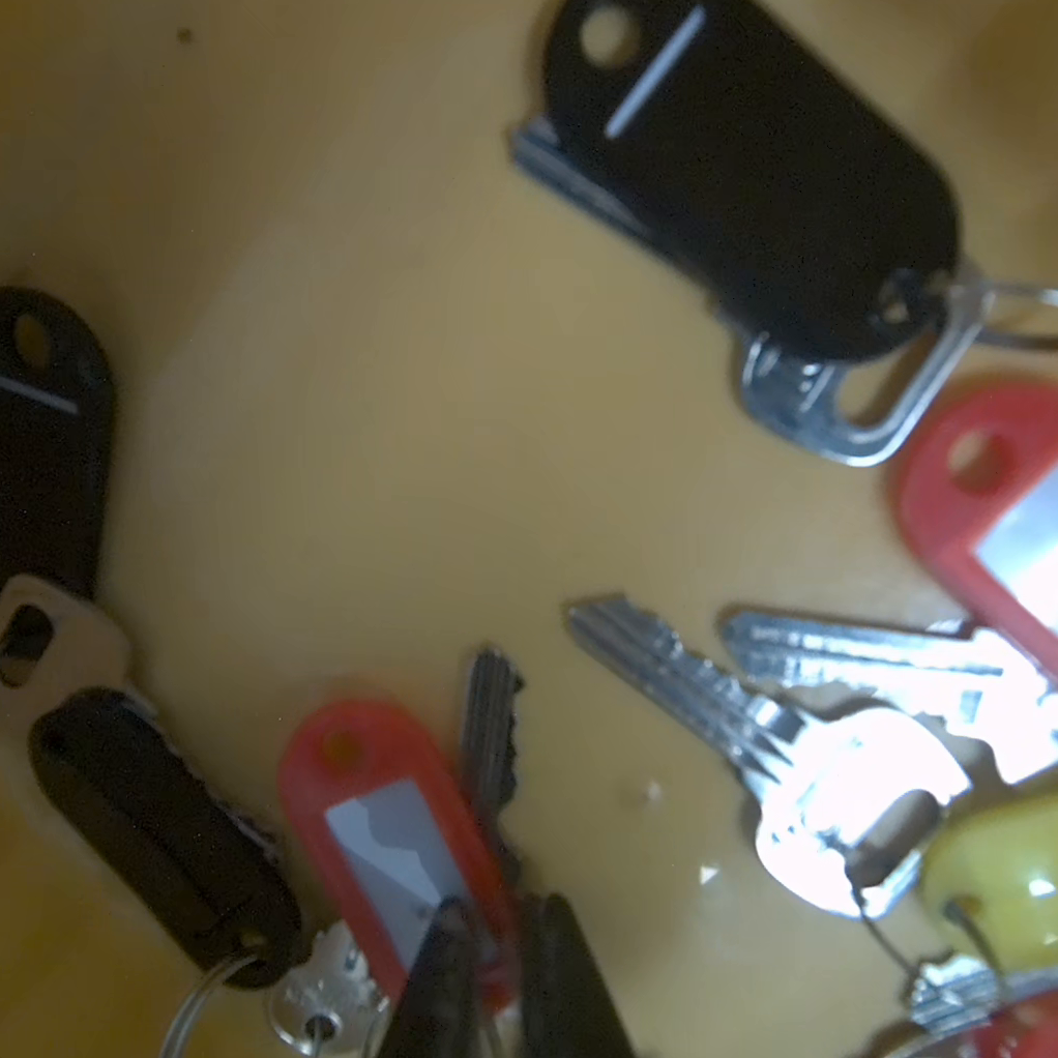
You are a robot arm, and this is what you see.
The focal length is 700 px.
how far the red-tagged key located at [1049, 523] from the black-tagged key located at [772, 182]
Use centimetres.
4.6 centimetres or so.
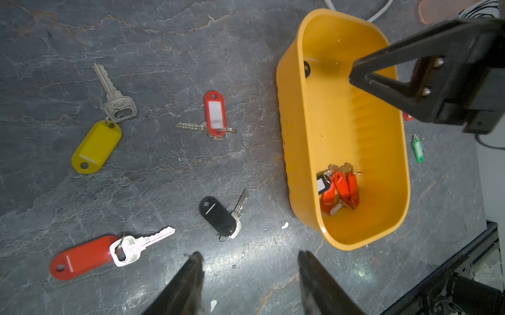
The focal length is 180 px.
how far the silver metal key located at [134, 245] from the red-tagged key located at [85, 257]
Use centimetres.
3.6 centimetres or so.
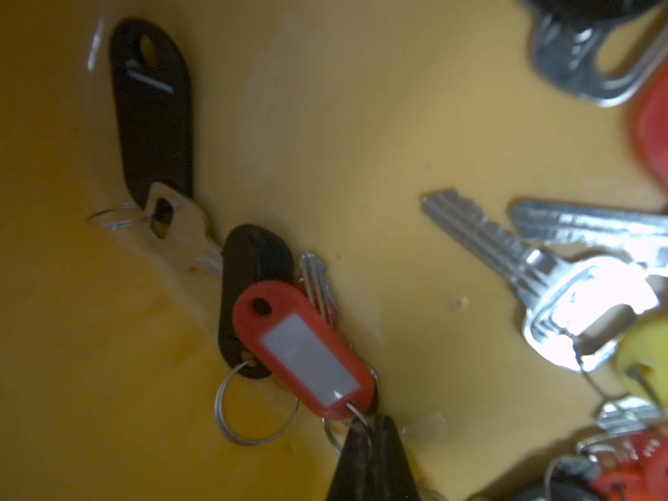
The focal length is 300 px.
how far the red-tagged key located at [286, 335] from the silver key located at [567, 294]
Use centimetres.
7.1 centimetres or so.
